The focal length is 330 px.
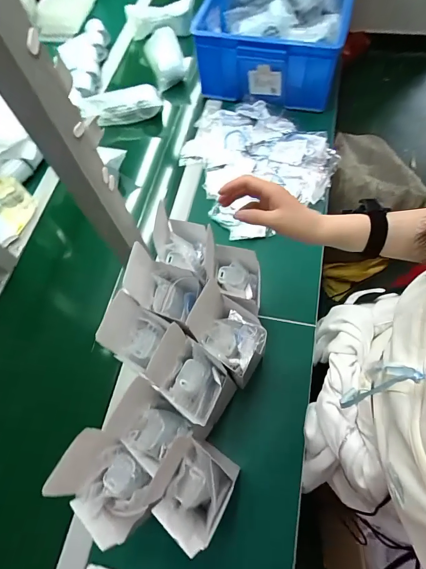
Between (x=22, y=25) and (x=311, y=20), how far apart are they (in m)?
0.90

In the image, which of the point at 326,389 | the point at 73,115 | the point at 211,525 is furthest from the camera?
the point at 326,389

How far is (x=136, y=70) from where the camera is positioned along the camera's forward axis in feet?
3.75

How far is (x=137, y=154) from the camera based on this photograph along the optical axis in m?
0.95

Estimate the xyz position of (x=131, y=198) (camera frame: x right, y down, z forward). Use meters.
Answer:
(-0.209, -0.223, 0.863)

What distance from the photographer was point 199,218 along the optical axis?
736 millimetres

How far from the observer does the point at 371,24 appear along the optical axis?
1.62m

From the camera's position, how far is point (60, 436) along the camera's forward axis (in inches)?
28.61

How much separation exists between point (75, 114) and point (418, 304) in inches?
13.83

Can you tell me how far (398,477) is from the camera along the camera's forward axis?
228mm

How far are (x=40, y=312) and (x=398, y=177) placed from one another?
1.29 metres

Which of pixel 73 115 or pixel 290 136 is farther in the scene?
pixel 290 136

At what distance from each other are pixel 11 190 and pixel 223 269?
549 millimetres

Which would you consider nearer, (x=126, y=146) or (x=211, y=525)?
(x=211, y=525)

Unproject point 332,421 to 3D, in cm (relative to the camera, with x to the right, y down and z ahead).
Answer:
(15.0, 17.3, 41.3)

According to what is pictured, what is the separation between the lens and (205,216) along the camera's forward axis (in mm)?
739

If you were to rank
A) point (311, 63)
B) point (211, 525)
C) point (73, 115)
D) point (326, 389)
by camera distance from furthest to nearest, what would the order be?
point (311, 63)
point (326, 389)
point (211, 525)
point (73, 115)

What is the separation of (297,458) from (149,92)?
88.5 cm

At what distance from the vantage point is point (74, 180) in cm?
36.9

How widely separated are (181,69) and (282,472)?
0.99 meters

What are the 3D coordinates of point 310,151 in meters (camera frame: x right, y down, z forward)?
(0.221, -0.301, 0.747)

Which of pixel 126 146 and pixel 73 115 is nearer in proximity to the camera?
pixel 73 115

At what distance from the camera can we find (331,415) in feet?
1.36
